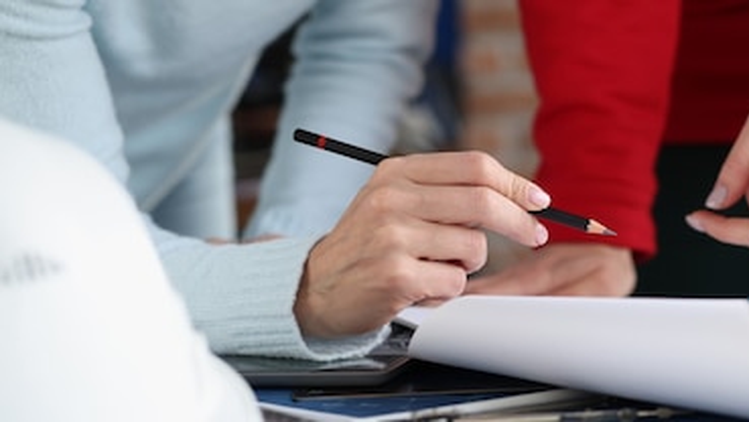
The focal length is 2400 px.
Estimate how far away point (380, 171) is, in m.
1.17
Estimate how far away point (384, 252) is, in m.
1.16
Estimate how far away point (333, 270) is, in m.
1.18
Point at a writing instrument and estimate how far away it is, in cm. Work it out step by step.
Pixel: (378, 159)
Opposite edges: (293, 134), (614, 232)
Span in pixels = sqrt((614 - 293)**2 + (232 - 134)**2) = 336 px
Physical span ~ 16.5 cm
Depth = focal length * physical span / span in pixels = 2400 * 16.5 / 336 = 117.9 cm
